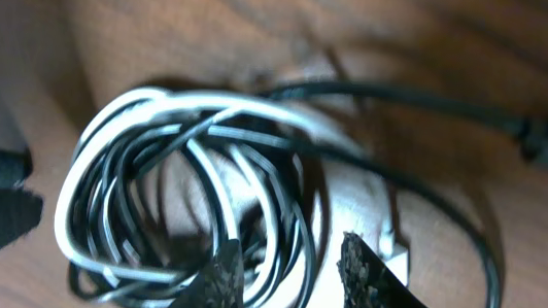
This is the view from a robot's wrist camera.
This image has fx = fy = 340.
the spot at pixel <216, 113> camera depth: 11.4 cm
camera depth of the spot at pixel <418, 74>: 9.5 cm
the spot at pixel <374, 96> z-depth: 10.0 cm
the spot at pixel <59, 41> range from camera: 13.7 cm
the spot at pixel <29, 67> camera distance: 14.7 cm
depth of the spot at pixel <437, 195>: 10.3 cm
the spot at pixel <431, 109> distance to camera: 9.7 cm
